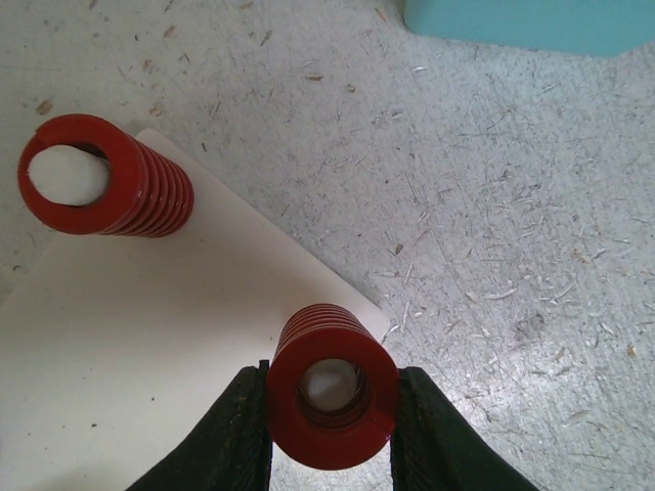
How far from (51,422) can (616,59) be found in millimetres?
277

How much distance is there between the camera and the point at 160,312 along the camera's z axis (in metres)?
0.16

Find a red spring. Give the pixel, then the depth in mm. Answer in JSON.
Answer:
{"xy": [331, 394], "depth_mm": 103}

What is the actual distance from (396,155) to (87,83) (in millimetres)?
129

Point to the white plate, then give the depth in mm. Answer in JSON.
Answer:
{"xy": [154, 358], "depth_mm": 158}

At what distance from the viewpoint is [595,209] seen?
170 millimetres

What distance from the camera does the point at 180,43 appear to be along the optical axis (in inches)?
6.34

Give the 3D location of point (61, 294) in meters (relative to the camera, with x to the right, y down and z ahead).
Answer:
(-0.108, 0.017, 0.156)

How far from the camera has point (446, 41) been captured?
0.17 metres

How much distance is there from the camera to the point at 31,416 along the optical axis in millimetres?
156

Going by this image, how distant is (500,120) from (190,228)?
0.443ft

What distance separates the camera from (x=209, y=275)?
6.12 inches

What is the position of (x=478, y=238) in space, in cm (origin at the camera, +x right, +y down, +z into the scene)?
(6.1, -0.5, 16.9)

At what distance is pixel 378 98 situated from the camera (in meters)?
0.17

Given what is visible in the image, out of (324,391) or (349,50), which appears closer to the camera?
(324,391)

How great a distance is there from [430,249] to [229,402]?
11.5 centimetres

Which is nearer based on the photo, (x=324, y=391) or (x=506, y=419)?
(x=324, y=391)

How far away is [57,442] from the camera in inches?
6.13
